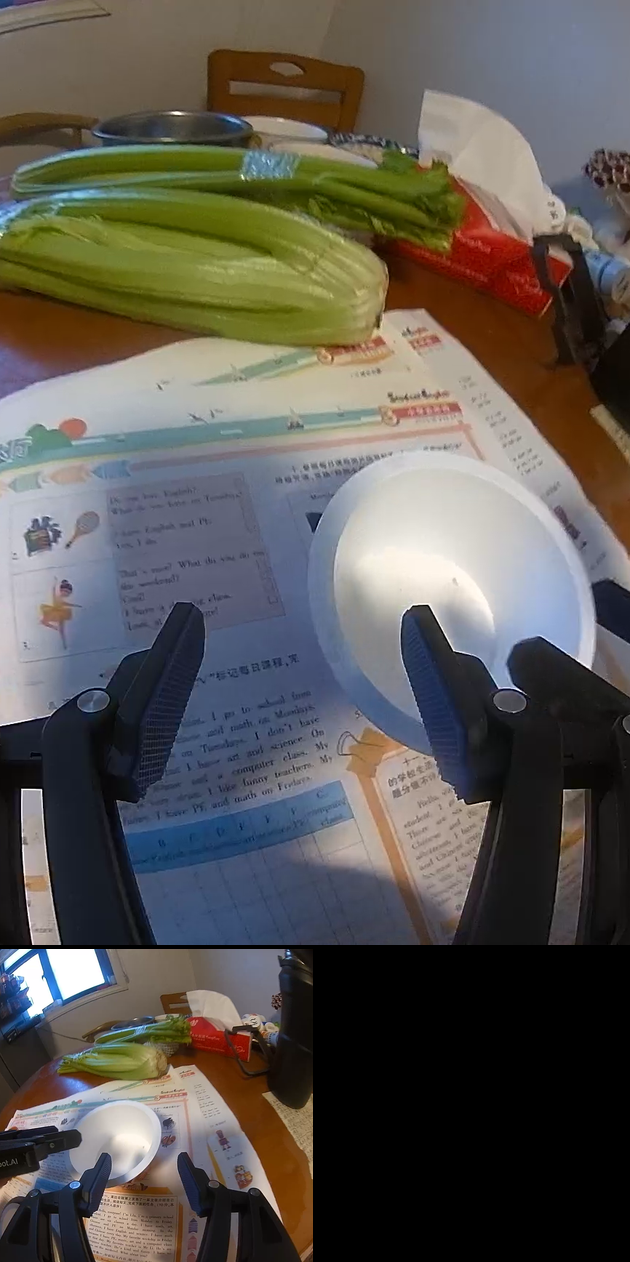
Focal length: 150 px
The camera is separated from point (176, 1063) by 32.3 cm.
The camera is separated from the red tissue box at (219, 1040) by 29.9 cm.
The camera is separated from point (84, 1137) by 16.0 cm.
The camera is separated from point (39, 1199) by 5.0 cm.
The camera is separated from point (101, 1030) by 112.4 cm.
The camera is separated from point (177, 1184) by 14.5 cm.
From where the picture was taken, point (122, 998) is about 100.3 cm away.
